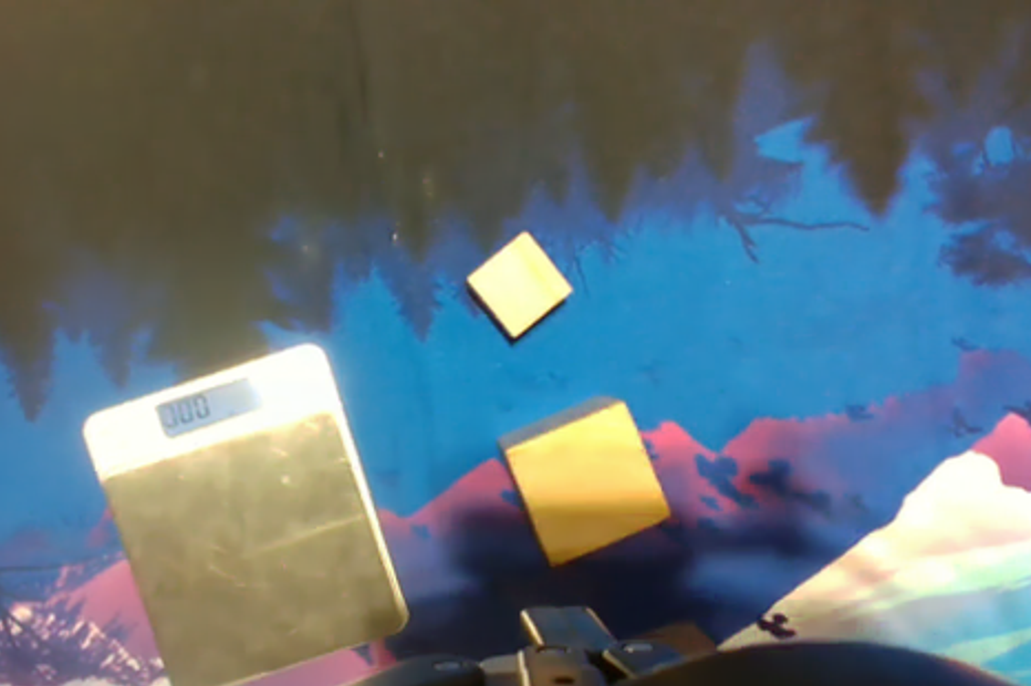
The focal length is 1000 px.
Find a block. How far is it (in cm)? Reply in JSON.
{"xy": [578, 459], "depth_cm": 37.5}
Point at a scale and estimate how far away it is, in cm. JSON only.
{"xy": [224, 454], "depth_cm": 41.4}
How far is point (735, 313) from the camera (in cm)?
42.0
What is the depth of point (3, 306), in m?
0.42
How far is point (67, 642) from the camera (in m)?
0.43
